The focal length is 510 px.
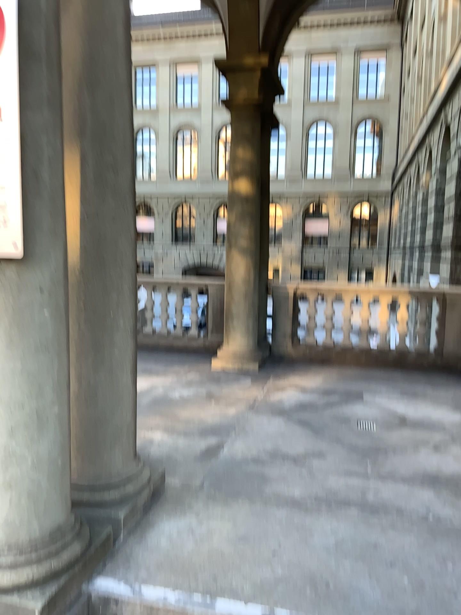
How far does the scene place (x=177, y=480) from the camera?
9.88 feet

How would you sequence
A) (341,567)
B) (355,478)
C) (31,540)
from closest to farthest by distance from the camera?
(31,540)
(341,567)
(355,478)

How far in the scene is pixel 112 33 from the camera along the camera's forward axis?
248 centimetres

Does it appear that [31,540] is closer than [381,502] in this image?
Yes

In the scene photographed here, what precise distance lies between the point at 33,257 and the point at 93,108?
946mm

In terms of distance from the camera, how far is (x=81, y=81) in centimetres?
243

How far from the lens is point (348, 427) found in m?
3.81

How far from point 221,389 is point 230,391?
0.11 m

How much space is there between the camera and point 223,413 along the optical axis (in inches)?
164

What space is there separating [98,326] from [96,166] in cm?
80

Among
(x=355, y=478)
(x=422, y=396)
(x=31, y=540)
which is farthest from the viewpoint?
(x=422, y=396)

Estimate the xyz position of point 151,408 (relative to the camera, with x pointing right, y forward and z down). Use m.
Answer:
(-0.64, 4.16, 0.88)

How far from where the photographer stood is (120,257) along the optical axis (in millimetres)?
2609

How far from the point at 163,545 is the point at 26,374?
3.53 ft

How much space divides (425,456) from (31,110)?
294cm

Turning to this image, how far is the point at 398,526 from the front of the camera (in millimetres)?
2572

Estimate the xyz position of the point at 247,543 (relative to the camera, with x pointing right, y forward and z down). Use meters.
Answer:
(0.08, 2.40, 1.14)

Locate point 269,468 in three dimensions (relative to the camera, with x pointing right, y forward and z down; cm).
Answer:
(25, 319, 105)

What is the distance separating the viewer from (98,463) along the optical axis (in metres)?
2.68

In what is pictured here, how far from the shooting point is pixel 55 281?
2.02m

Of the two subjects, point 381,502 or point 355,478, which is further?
point 355,478

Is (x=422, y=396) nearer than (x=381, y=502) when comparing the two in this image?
No

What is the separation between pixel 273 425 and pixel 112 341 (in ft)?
5.72
